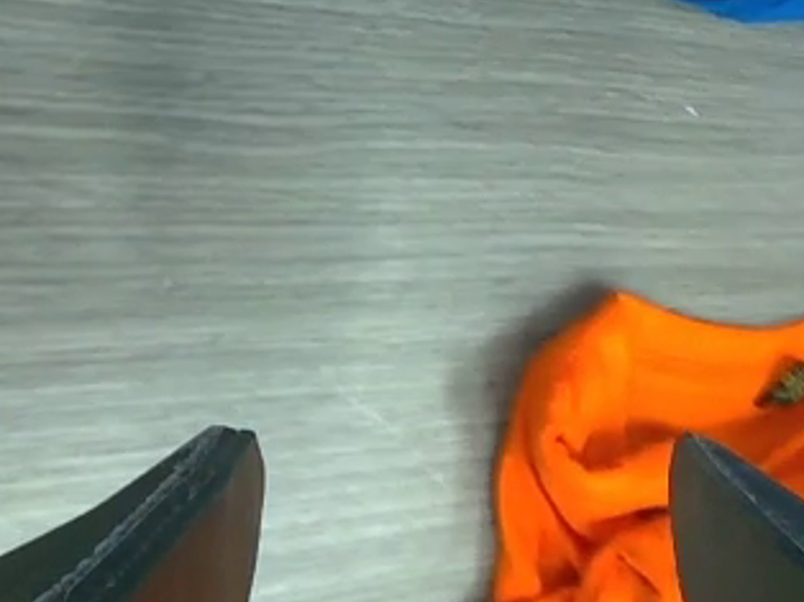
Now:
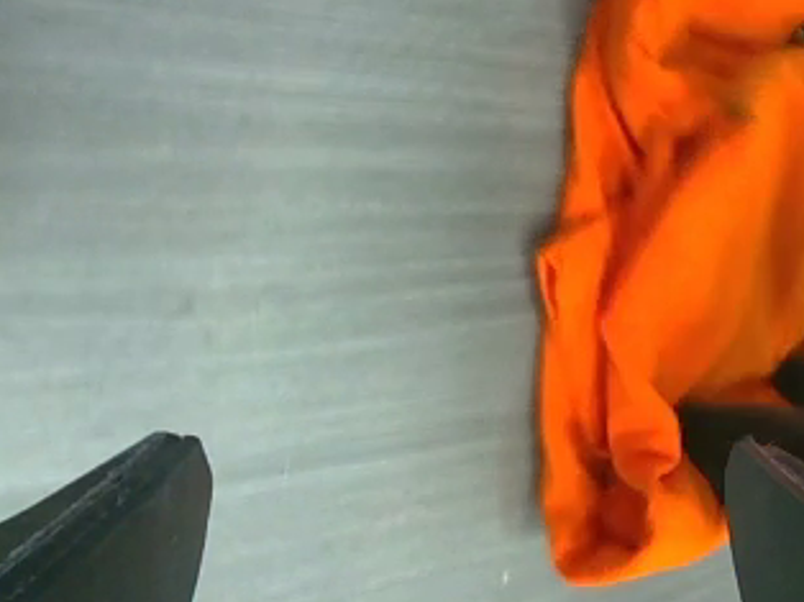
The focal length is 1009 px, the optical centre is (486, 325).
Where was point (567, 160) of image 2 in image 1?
[494, 547]
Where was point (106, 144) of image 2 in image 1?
out of view
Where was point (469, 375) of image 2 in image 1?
out of view
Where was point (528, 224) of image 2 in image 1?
out of view
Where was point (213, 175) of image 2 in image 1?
out of view
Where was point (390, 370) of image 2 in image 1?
out of view
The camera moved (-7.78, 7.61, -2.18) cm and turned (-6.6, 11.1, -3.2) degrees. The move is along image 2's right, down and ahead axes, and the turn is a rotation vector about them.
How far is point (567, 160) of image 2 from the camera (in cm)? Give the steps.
Match in image 1: (494, 547)
Lens distortion: small
Corrected for the turn = (494, 547) rotated by (6.6, -11.1, 3.2) degrees = (289, 425)
Disparity in x = 289 - 567 = -278 px
Pixels from centre = 289 - 486 = -197 px
Depth = (focal length * move right - pixels from centre * move ahead) / disparity = (1009 * (-7.78) - (-197) * (-2.18)) / (-278) = (-7850.02 - 429.46) / (-278) = -8279.48 / (-278) = 29.8 cm
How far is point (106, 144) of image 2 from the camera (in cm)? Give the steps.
Match in image 1: out of view, so can't triangulate
Depth by eye: about 21.3 cm
